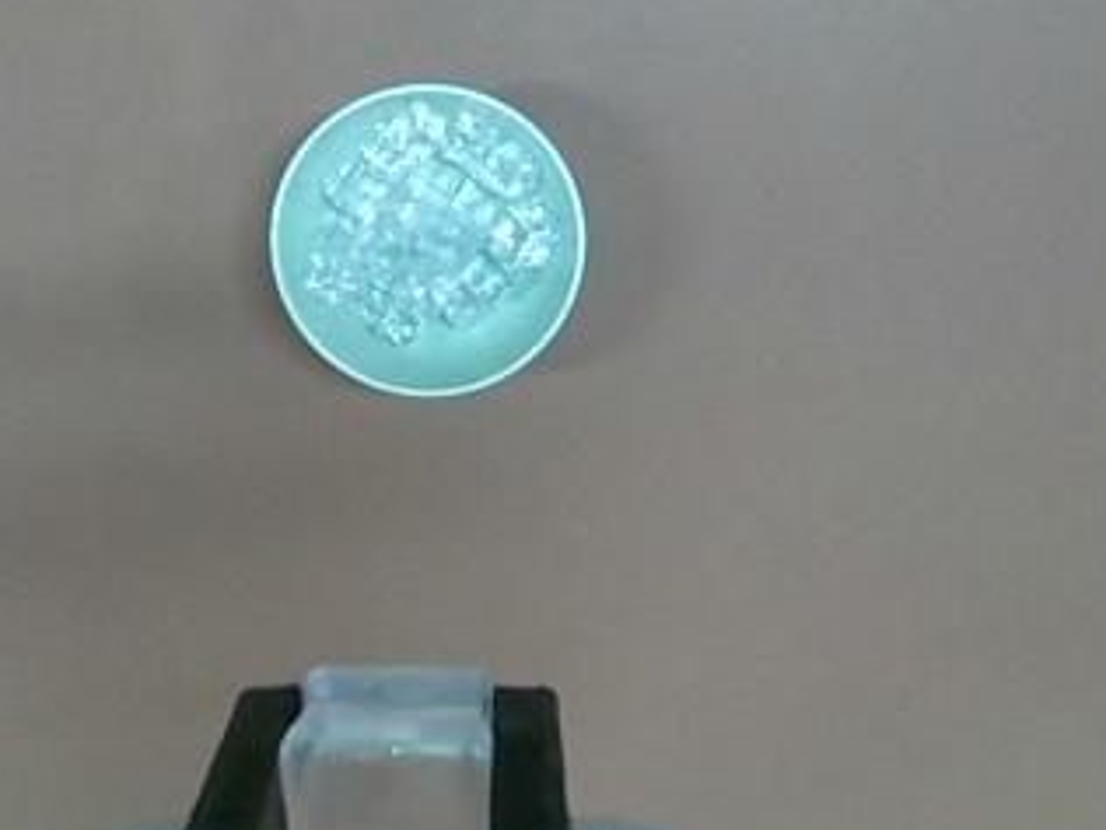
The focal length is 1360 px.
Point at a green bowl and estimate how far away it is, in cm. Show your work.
Pixel: (449, 365)
Endpoints: (428, 85), (428, 397)
Size in pixels = 397 − 85 = 312 px
Actual size ≈ 13.6 cm
Depth = focal length × actual size ÷ size in pixels = 1360 × 13.6 ÷ 312 = 59.3 cm
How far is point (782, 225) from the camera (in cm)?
62.7
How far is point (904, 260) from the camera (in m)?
0.629
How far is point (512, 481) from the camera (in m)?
0.648
